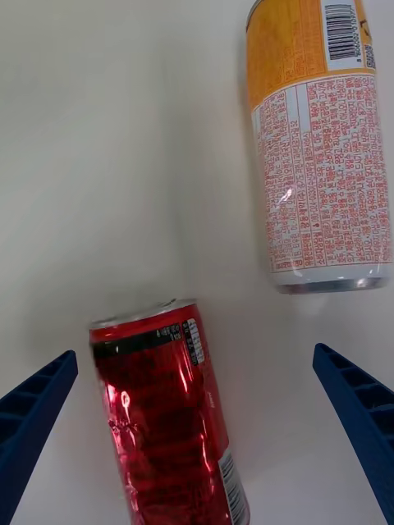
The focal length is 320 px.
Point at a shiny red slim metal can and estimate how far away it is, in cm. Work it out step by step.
Location: (168, 418)
Opposite edges: (112, 435), (221, 409)
Apparent size = √((221 − 112)² + (435 − 409)²) = 112 px
Actual size ≈ 4.6 cm
Distance = focal length × actual size ÷ apparent size = 320 × 4.6 ÷ 112 = 13.1 cm
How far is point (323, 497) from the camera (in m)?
0.168
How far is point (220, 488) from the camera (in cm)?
12.5
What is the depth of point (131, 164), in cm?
18.3
